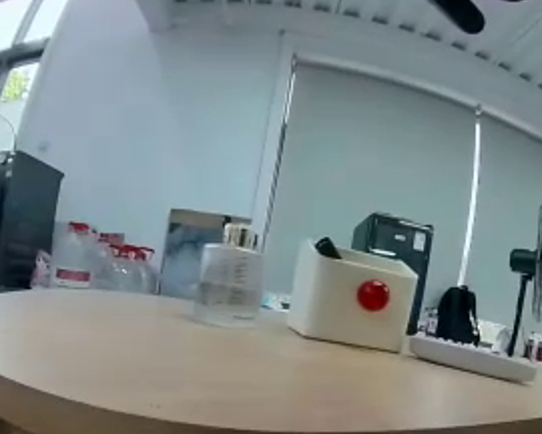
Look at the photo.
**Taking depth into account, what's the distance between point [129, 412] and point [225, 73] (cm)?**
291.6 cm.

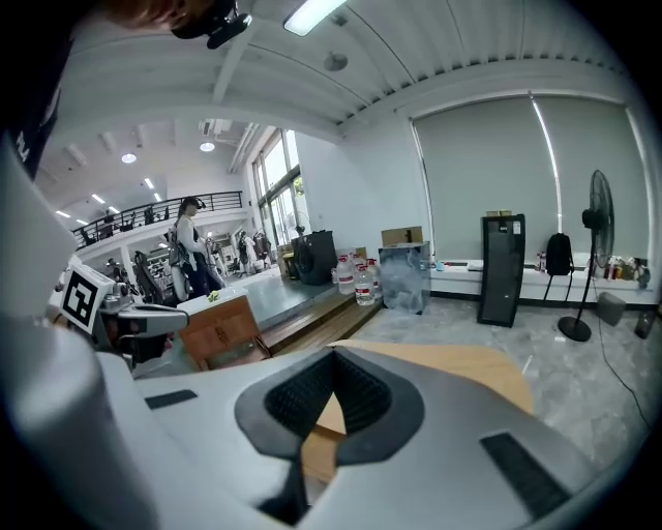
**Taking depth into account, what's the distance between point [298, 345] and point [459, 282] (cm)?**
209.4 cm.

